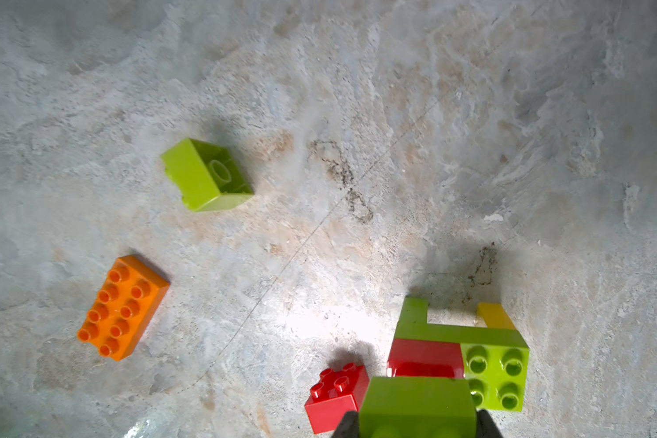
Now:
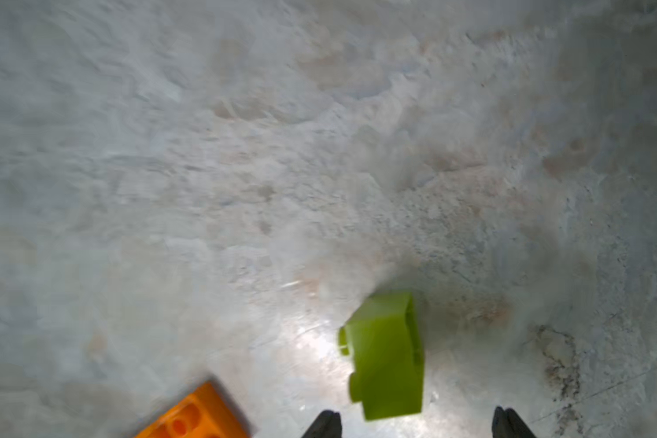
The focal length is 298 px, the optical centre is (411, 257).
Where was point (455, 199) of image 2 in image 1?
[231, 76]
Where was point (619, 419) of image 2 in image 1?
[386, 187]
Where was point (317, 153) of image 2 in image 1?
[139, 77]
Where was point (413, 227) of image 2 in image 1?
[213, 104]
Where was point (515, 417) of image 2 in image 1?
on the gripper
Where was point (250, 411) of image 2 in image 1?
[163, 263]
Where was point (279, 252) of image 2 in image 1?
[141, 150]
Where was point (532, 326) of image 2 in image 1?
[309, 143]
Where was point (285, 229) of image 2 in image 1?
[139, 134]
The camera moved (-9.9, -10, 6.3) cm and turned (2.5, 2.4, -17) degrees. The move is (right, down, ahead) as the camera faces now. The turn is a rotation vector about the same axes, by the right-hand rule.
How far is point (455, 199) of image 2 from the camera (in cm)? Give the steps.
In image 1: (231, 76)
Lens distortion: small, but non-square pixels can throw off triangulation
Depth by eye ≈ 11.5 cm
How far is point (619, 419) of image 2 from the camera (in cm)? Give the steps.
In image 1: (386, 187)
Lens distortion: small, but non-square pixels can throw off triangulation
Depth by eye ≈ 12.5 cm
